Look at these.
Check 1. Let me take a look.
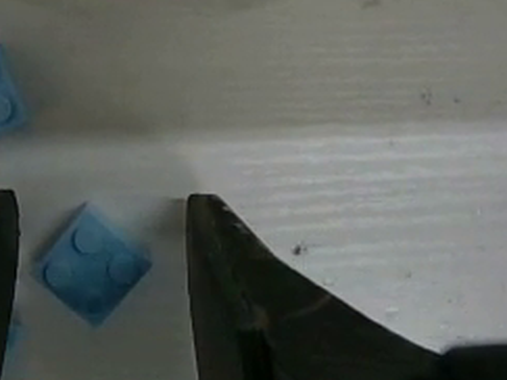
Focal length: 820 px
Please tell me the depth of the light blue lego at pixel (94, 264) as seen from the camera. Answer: ~15.0 centimetres
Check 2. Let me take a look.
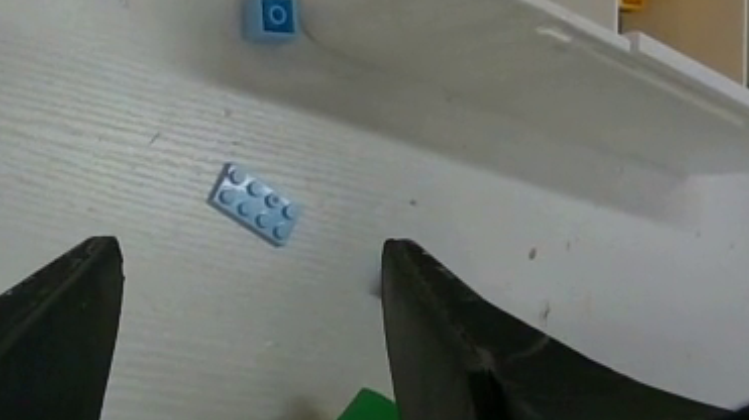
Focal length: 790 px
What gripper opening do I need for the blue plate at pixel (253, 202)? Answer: ~1.7 centimetres
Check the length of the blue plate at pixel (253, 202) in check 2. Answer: ~3.3 centimetres
